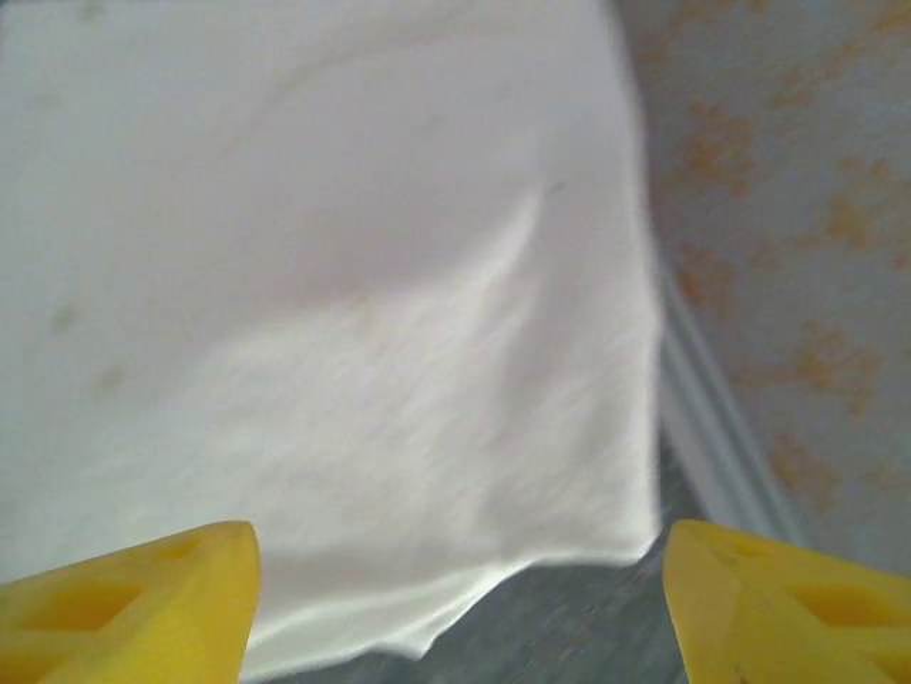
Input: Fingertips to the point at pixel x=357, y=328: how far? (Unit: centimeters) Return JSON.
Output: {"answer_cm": 11.9}
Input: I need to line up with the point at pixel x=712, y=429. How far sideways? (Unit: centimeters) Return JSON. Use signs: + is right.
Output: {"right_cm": 15.6}
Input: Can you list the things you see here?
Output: White cloth, two yellow gripper fingers, a pale strip, a patterned orange-and-grey surface, a dark grey surface.
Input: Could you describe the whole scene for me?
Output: A wrinkled white cloth lies over a dark grey surface, with two yellow gripper fingers reaching in from the bottom corners. To the right, a pale strip runs alongside a light greyish surface with blotchy orange markings. The picture is a bit blurry.
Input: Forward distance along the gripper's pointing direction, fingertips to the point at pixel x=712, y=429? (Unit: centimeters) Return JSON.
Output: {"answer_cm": 21.8}
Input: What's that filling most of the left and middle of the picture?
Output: It's a rumpled piece of white cloth with a few faint spots on it.
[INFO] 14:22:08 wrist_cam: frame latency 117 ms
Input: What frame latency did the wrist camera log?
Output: 117 ms
